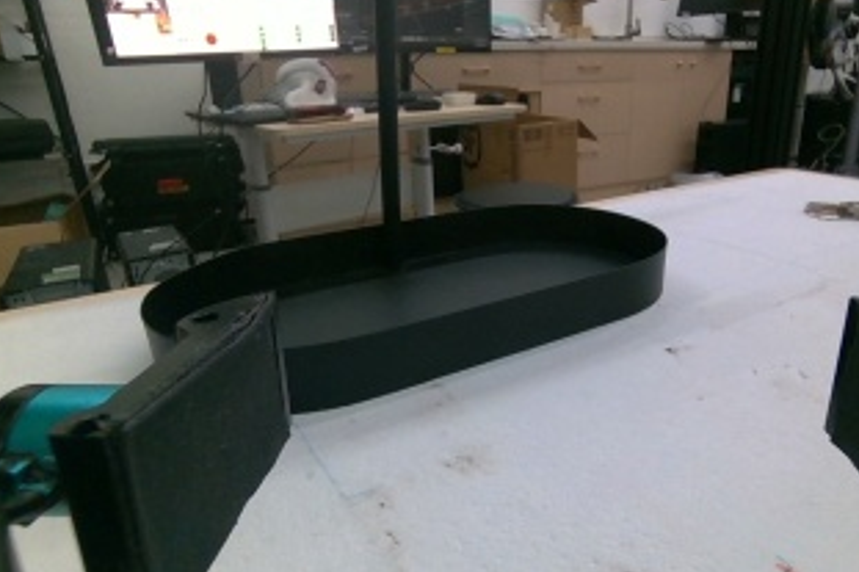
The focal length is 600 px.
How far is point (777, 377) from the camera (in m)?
0.267
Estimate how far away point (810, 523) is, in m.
0.184
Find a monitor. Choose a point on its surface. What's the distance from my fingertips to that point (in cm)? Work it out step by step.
Where the fingertips would meet: at (548, 329), depth: about 11.4 cm
Monitor: at (161, 20), depth: about 141.2 cm
Ahead = object depth - fingertip depth = 141.2 - 11.4 = 129.8 cm
Right of the fingertips: about -80.7 cm
Down from the fingertips: about -64.7 cm
Straight-line distance = sqrt(ahead^2 + right^2 + down^2) = sqrt(129.8^2 + (-80.7)^2 + (-64.7)^2) = 166.0 cm
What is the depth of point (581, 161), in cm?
303.8
